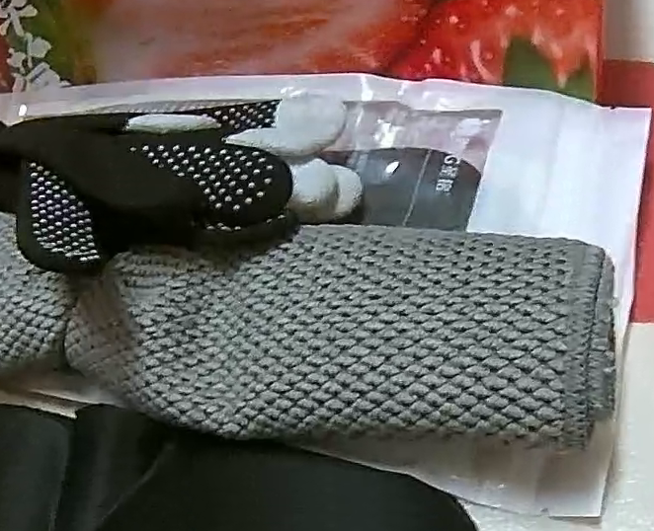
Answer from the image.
The flat white plastic package located at (537,174) vs point (423,458): is the first one farther from the camera? Answer yes or no. Answer: yes
Let me know the depth of point (625,28). Answer: 0.363 metres
Taking depth into account, what's the distance between point (200,167) and the grey knitted cloth located at (261,341)? Answer: 0.055 metres
I'd like the distance from the camera to point (413,133). Answer: 0.250 metres
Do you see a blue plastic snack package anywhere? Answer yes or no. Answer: no
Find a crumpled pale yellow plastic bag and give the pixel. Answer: There isn't a crumpled pale yellow plastic bag in this view.
